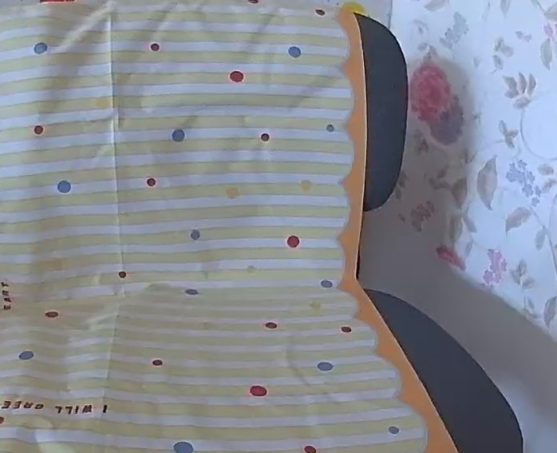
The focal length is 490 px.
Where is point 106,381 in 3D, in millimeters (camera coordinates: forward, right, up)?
(392, -149, -132)

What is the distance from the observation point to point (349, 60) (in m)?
0.58

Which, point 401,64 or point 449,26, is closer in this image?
point 401,64

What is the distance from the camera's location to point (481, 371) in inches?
18.36

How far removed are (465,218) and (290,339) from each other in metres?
0.45

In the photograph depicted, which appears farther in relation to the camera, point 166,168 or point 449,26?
point 449,26

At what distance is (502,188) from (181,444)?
2.039 ft

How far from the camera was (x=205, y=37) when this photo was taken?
1.775 ft

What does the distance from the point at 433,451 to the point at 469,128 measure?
568 mm

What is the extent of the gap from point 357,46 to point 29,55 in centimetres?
38.0

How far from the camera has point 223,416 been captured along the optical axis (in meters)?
0.38

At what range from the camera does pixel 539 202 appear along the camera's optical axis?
664mm

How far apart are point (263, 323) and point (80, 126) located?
293 mm

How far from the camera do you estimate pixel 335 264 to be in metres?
0.63

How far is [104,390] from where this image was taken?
380 mm

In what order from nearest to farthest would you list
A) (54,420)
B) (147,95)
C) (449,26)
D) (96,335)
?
(54,420), (96,335), (147,95), (449,26)

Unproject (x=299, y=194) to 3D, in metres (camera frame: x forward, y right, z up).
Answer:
(0.598, 0.026, 0.039)

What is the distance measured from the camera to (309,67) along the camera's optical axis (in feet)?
1.88

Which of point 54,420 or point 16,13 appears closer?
point 54,420

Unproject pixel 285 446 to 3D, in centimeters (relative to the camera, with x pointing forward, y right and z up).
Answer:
(35.9, 0.8, -17.0)

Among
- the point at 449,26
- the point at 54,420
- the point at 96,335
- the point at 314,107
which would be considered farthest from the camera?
the point at 449,26

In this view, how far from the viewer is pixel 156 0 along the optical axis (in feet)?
1.74

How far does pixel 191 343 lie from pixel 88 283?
0.560ft
